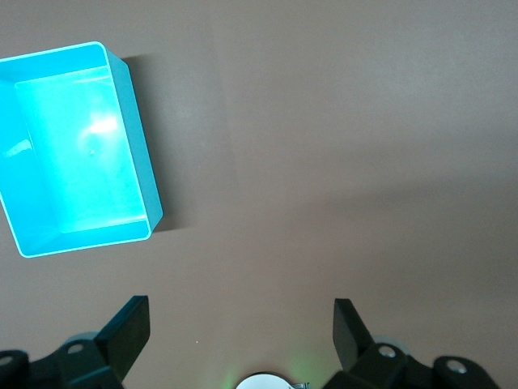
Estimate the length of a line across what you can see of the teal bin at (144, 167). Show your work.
Actual span ~ 33.1 cm
Edges: (51, 49), (89, 247)
Span in the image = sqrt((89 - 51)**2 + (247 - 49)**2) = 202 px
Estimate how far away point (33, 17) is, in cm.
55.2
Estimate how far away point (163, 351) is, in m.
0.71
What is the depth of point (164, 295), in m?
0.68
